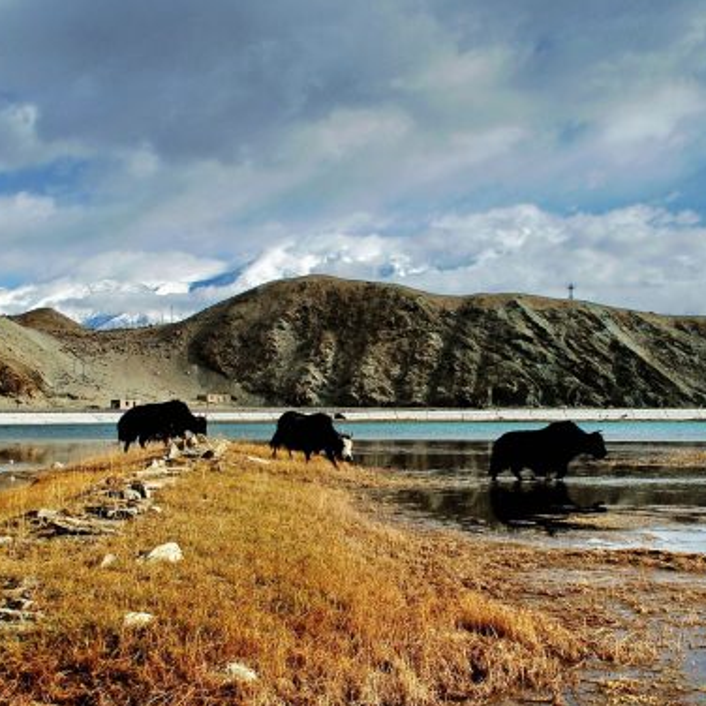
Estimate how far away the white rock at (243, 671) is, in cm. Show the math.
Edge pixels: (225, 666), (257, 678)
Real span ≈ 31.8 cm
Apparent span = √((257 − 225)² + (678 − 666)²) = 34 px
Focal length ≈ 920 px
Distance = focal length × real span / apparent span = 920 × 31.8 / 34 = 860.5 cm
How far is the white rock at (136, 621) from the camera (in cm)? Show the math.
Edge pixels: (122, 620), (154, 620)
Real span ≈ 32.1 cm
Apparent span = 154 − 122 = 32 px
Distance = focal length × real span / apparent span = 920 × 32.1 / 32 = 922.9 cm
